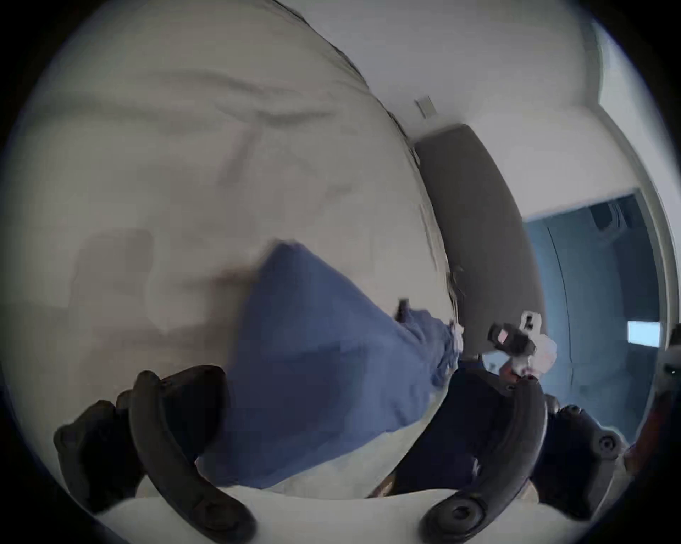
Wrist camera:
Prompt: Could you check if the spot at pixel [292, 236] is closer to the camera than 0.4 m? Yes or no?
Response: yes

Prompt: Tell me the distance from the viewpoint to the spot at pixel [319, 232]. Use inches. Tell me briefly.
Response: Along the camera's viewing axis, the spot at pixel [319, 232] is 7.6 in out.

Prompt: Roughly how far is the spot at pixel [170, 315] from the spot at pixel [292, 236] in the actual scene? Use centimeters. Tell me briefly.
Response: From the spot at pixel [170, 315] to the spot at pixel [292, 236] it is 10.8 cm.

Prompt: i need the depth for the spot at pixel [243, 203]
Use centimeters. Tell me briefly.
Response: In camera coordinates, the spot at pixel [243, 203] has a depth of 12.4 cm.

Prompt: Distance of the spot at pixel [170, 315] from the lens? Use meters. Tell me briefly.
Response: The distance between the lens and the spot at pixel [170, 315] is 0.074 m.

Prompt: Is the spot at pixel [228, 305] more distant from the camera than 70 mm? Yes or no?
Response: yes

